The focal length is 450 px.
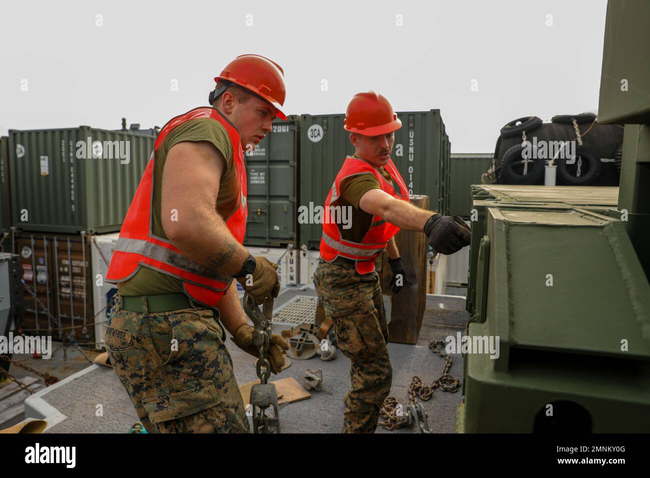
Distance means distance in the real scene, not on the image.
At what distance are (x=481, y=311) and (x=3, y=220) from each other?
13948mm

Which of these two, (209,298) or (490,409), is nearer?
(490,409)

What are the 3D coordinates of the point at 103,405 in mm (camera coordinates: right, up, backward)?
(-2027, -1525, -4090)

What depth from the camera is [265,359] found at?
2.28 m

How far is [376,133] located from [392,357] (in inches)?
108

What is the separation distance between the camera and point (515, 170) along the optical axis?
23.8ft

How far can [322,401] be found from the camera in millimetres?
4168

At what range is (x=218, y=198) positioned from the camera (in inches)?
86.2

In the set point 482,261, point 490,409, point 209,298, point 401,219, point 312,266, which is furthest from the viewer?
point 312,266

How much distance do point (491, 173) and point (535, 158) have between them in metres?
0.77

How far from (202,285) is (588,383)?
162 cm

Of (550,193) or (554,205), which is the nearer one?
(554,205)

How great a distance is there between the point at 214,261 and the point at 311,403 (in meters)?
2.65

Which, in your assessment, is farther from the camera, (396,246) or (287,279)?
(287,279)

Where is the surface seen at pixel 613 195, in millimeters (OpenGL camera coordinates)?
(1883, 286, -2922)

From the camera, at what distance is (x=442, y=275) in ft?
36.7

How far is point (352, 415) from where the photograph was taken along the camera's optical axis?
10.7 ft

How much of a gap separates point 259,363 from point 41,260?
11.0m

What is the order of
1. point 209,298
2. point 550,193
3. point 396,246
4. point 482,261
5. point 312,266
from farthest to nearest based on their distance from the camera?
point 312,266, point 396,246, point 550,193, point 209,298, point 482,261

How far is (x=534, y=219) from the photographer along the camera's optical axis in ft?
4.58

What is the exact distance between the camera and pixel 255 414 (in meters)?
2.23

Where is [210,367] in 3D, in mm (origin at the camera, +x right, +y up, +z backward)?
(-521, -582, -2031)

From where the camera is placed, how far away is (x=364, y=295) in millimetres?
3438
